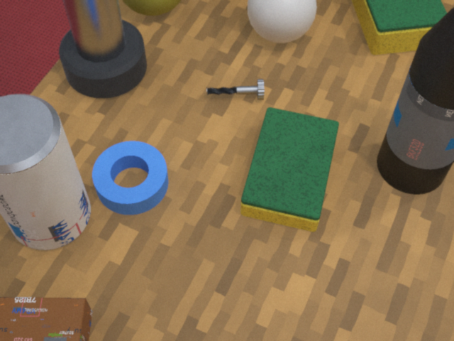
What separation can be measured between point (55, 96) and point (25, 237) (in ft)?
0.526

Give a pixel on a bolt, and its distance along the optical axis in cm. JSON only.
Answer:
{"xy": [240, 90], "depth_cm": 57.7}

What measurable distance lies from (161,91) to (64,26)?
44.32 inches

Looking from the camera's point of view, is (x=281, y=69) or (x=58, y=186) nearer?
(x=58, y=186)

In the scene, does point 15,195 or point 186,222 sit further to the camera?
point 186,222

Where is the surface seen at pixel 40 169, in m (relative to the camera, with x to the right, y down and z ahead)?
(-0.123, -0.001, 0.413)

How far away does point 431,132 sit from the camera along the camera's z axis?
460 mm

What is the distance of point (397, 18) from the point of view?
593 mm

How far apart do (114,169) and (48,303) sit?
0.132 meters

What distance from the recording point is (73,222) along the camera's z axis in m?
0.485

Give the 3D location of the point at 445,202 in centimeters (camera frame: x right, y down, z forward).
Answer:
(18.5, 2.7, 52.8)

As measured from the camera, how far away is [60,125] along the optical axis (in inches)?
16.68

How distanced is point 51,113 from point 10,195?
0.062 meters

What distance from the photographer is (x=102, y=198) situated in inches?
20.26

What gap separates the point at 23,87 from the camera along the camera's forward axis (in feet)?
4.949

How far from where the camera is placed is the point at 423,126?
460mm

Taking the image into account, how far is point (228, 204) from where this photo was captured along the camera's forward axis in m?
0.526

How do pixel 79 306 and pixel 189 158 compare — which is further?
pixel 189 158

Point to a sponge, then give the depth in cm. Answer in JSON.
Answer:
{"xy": [290, 169], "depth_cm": 51.4}
